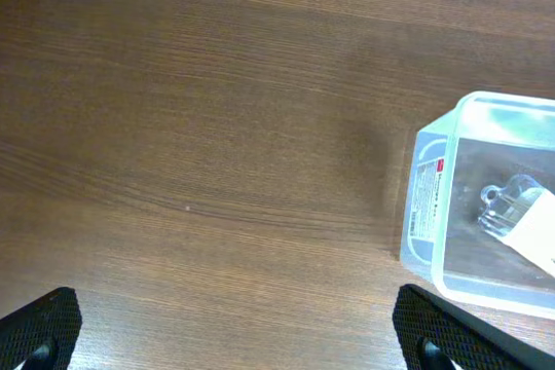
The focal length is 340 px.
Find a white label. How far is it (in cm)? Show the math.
Location: (429, 170)
Endpoints: (420, 238), (430, 162)
Size in the image = sqrt((430 - 420)**2 + (238 - 162)**2) = 77 px
Actual size ~ 7.7 cm
Depth = focal length * actual size / size in the image = 340 * 7.7 / 77 = 34.0 cm
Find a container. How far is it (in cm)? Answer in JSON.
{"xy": [488, 174], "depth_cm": 38.4}
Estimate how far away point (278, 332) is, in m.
0.384
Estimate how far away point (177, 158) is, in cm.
40.4
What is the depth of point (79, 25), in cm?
42.3
